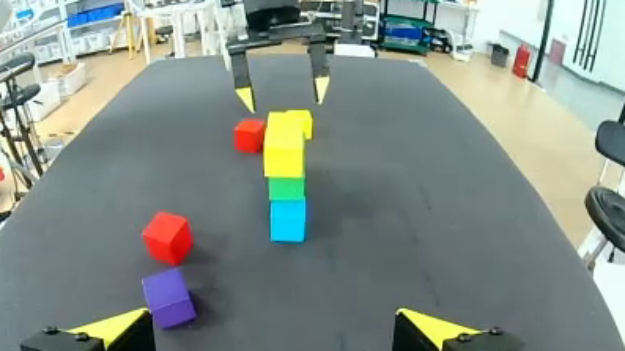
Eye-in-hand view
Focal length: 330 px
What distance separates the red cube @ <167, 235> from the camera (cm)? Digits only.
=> 25.9
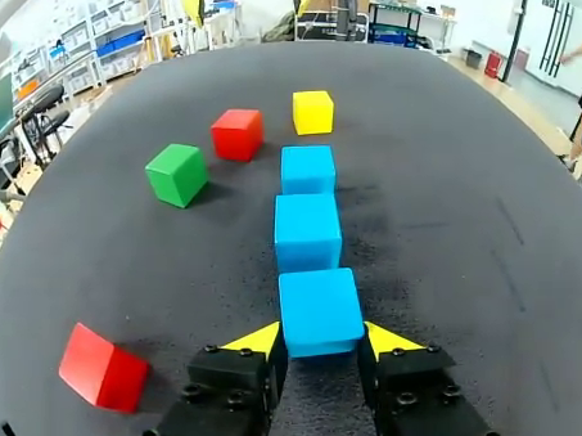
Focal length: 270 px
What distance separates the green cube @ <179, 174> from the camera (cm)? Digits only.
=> 15.0
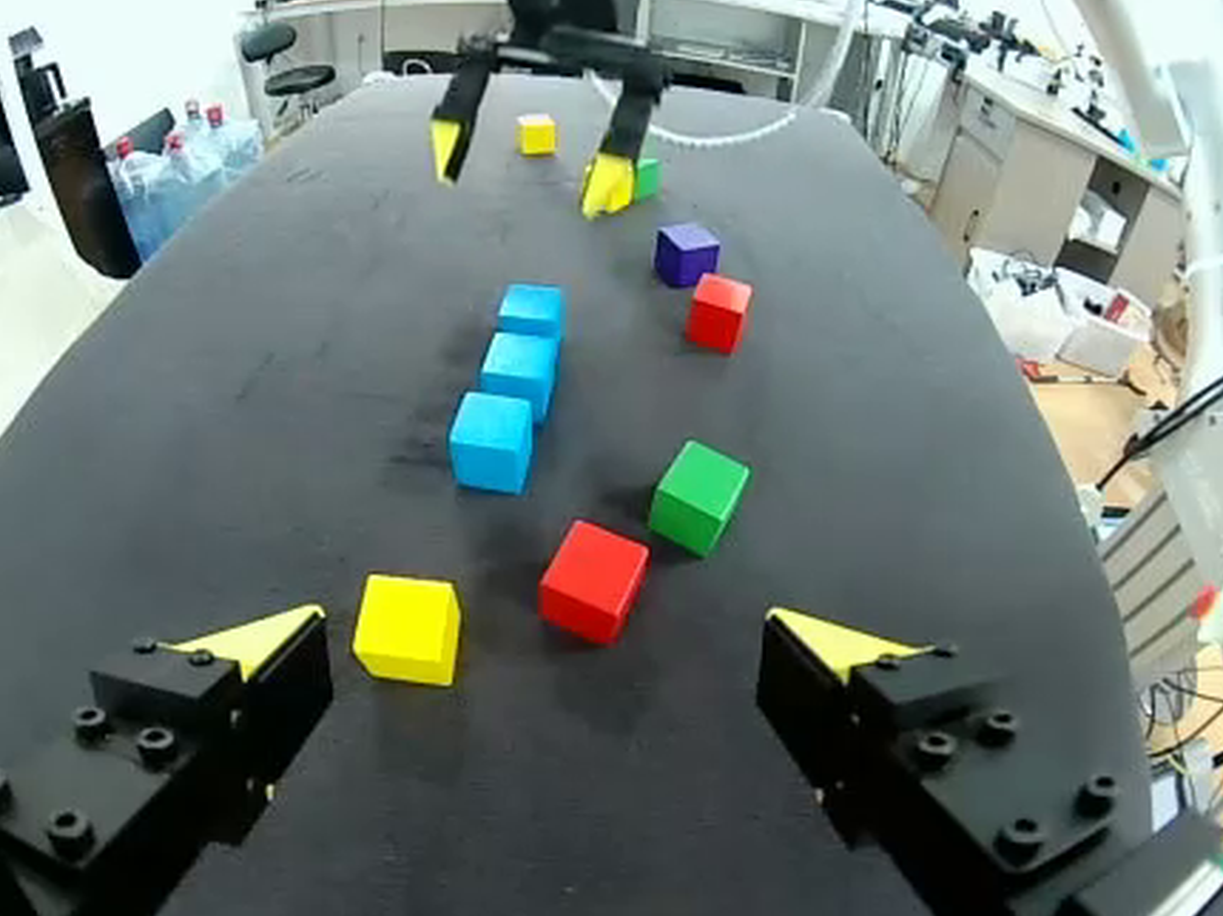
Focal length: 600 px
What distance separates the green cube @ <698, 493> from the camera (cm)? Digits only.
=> 23.0
